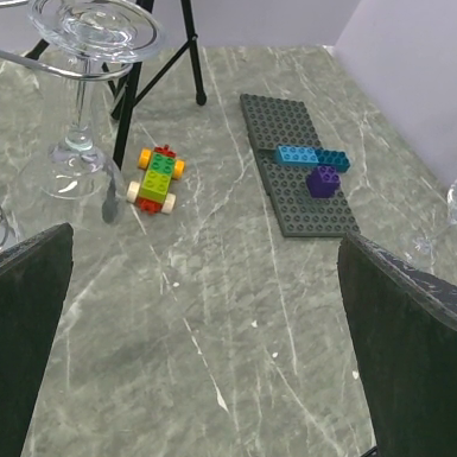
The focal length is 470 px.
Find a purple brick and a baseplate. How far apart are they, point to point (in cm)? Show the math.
Purple brick: pixel (323, 181), depth ≈ 68.4 cm
Baseplate: pixel (275, 121), depth ≈ 80.1 cm
Offset across the image ≈ 11.7 cm
Depth offset = 80.1 − 68.4 = 11.7 cm
Total distance = √(offset across the image² + depth offset²) = √(11.7² + 11.7²) = 16.5 cm
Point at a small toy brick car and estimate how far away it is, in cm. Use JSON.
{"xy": [151, 195], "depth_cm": 58.5}
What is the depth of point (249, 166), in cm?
73.4
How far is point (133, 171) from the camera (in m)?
0.65
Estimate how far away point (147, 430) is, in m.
0.45
